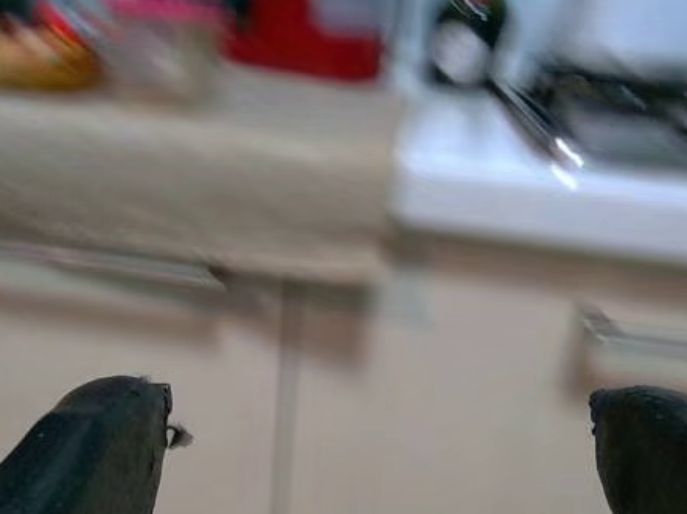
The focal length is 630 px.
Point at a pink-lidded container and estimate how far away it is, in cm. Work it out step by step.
Pixel: (160, 47)
Endpoints: (101, 45), (219, 45)
Size in the image = 219 - 101 = 118 px
Real size ~ 7.7 cm
Distance = focal length * real size / size in the image = 630 * 7.7 / 118 = 41.1 cm
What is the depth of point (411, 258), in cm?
39.1
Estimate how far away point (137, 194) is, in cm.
38.6
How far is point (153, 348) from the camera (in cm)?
46.3
